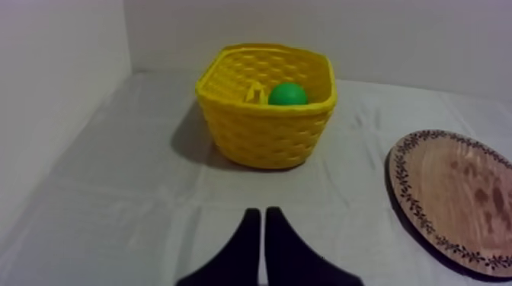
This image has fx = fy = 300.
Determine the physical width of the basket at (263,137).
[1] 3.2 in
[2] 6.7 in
2
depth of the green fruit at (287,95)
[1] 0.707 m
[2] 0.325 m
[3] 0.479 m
3
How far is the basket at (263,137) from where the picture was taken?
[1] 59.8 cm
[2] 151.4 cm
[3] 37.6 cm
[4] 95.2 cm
3
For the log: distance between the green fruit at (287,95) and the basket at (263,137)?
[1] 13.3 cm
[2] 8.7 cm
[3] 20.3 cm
1
